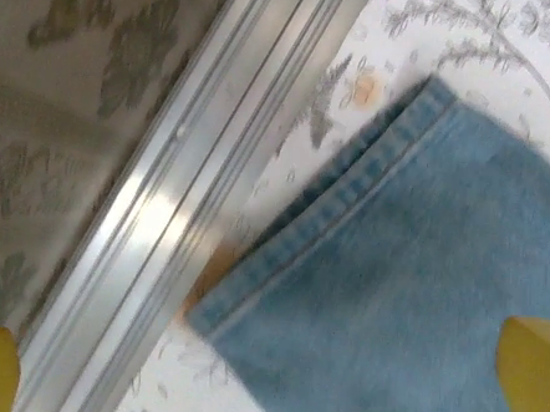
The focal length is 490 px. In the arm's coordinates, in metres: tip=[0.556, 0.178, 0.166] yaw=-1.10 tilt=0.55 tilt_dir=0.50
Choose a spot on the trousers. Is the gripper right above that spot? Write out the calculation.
Trousers: pixel (360, 316)
Where the gripper would land: (257, 274)
Gap right in the image ≈ 0.044 m
Gap up in the image ≈ -0.018 m
Image right, in the arm's axes = (cos(yaw), sin(yaw)) = (cos(-1.10), sin(-1.10)) = (0.454, -0.891)
Image up, in the arm's axes = (-sin(yaw), cos(yaw)) = (0.891, 0.454)
Move = gap right × image right + gap up × image up = 0.044 × (0.454, -0.891) + (-0.018) × (0.891, 0.454) = (0.004, -0.047) m
New position = tip + move = (0.556, 0.178) + (0.004, -0.047) = (0.560, 0.131) m
Distance to move = √(0.004² + (-0.047)²) = 0.047 m
Lined up (within 0.02 m)? 0.047 ≥ 0.02, so no
